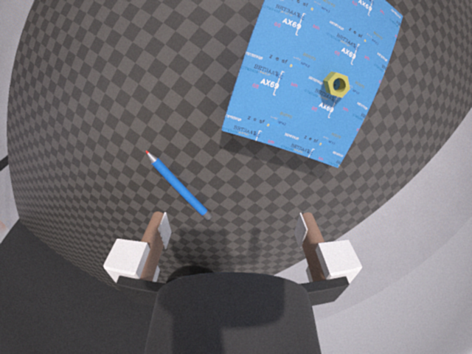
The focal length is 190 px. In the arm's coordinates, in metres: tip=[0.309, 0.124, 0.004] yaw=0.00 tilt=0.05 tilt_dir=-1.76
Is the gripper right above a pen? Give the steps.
Pen: pixel (178, 186)
Where the gripper would land: (234, 156)
Error right in the picture ≈ -0.063 m
Error up in the picture ≈ -0.034 m
Picture right, in the arm's axes = (cos(yaw), sin(yaw)) = (cos(0.00), sin(0.00)) = (1.000, 0.000)
Picture up, in the arm's axes = (-sin(yaw), cos(yaw)) = (0.000, 1.000)
Move = error right × picture right + error up × picture up = -0.063 × (1.000, 0.000) + (-0.034) × (0.000, 1.000) = (-0.063, -0.034) m
Target = tip + move = (0.309, 0.124) + (-0.063, -0.034) = (0.246, 0.090) m
Length of the move = √((-0.063)² + (-0.034)²) = 0.072 m
Lined up (within 0.02 m)? 0.072 ≥ 0.02, so no
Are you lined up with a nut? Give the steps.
Nut: pixel (342, 86)
Where the gripper would land: (234, 156)
Error right in the picture ≈ 0.090 m
Error up in the picture ≈ 0.086 m
Picture right, in the arm's axes = (cos(yaw), sin(yaw)) = (cos(0.00), sin(0.00)) = (1.000, 0.000)
Picture up, in the arm's axes = (-sin(yaw), cos(yaw)) = (0.000, 1.000)
Move = error right × picture right + error up × picture up = 0.090 × (1.000, 0.000) + 0.086 × (0.000, 1.000) = (0.090, 0.086) m
Target = tip + move = (0.309, 0.124) + (0.090, 0.086) = (0.399, 0.210) m
Length of the move = √(0.090² + 0.086²) = 0.124 m
Lined up (within 0.02 m)? 0.124 ≥ 0.02, so no
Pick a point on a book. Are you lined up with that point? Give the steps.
Book: pixel (299, 68)
Where the gripper would land: (234, 156)
Error right in the picture ≈ 0.050 m
Error up in the picture ≈ 0.094 m
Picture right, in the arm's axes = (cos(yaw), sin(yaw)) = (cos(0.00), sin(0.00)) = (1.000, 0.000)
Picture up, in the arm's axes = (-sin(yaw), cos(yaw)) = (0.000, 1.000)
Move = error right × picture right + error up × picture up = 0.050 × (1.000, 0.000) + 0.094 × (0.000, 1.000) = (0.050, 0.094) m
Target = tip + move = (0.309, 0.124) + (0.050, 0.094) = (0.359, 0.218) m
Length of the move = √(0.050² + 0.094²) = 0.106 m
Lined up (within 0.02 m)? 0.106 ≥ 0.02, so no
